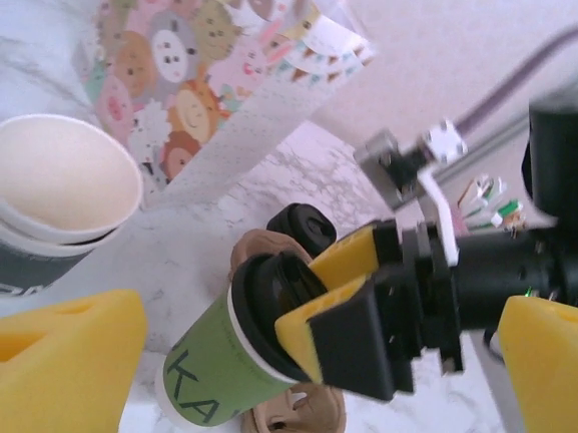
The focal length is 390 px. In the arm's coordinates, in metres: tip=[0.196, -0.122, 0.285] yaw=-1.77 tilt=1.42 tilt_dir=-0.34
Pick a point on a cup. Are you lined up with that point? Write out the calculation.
Cup: pixel (215, 374)
Spot straight below the gripper: below the picture
Offset right in the picture ≈ 0.060 m
Offset up in the picture ≈ 0.051 m
Picture right, in the arm's axes = (cos(yaw), sin(yaw)) = (cos(-1.77), sin(-1.77)) = (-0.198, -0.980)
Picture up, in the arm's axes = (-sin(yaw), cos(yaw)) = (0.980, -0.198)
Move = offset right × picture right + offset up × picture up = 0.060 × (-0.198, -0.980) + 0.051 × (0.980, -0.198) = (0.038, -0.069) m
Goal = tip + move = (0.196, -0.122) + (0.038, -0.069) = (0.234, -0.191) m
Length of the move = √(0.038² + (-0.069)²) = 0.079 m
Lined up (within 0.02 m)? 0.079 ≥ 0.02, so no
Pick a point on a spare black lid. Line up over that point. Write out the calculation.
Spare black lid: pixel (302, 228)
Spot straight below the gripper: below the picture
Offset right in the picture ≈ 0.171 m
Offset up in the picture ≈ 0.288 m
Picture right, in the arm's axes = (cos(yaw), sin(yaw)) = (cos(-1.77), sin(-1.77)) = (-0.198, -0.980)
Picture up, in the arm's axes = (-sin(yaw), cos(yaw)) = (0.980, -0.198)
Move = offset right × picture right + offset up × picture up = 0.171 × (-0.198, -0.980) + 0.288 × (0.980, -0.198) = (0.248, -0.225) m
Goal = tip + move = (0.196, -0.122) + (0.248, -0.225) = (0.444, -0.347) m
Length of the move = √(0.248² + (-0.225)²) = 0.335 m
Lined up before the move (within 0.02 m)? 0.335 ≥ 0.02, so no
